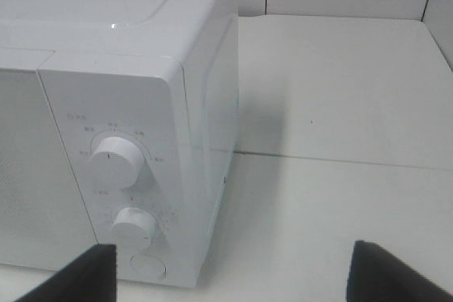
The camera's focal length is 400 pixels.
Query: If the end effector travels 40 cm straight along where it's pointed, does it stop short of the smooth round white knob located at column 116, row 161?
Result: No
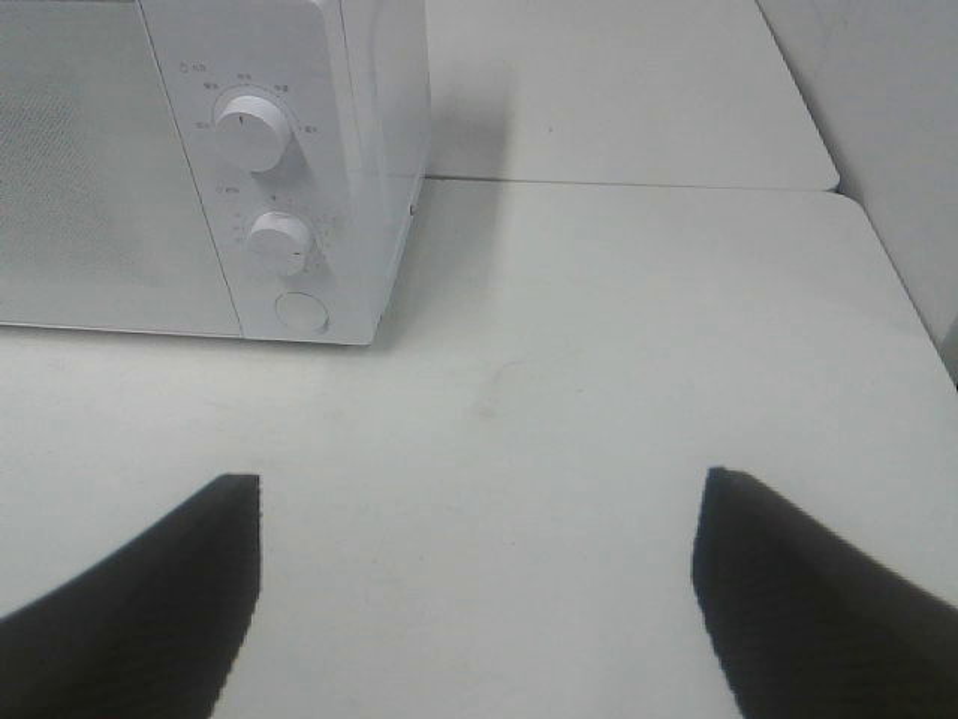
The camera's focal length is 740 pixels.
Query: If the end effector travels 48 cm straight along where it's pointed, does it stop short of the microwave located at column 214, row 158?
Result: No
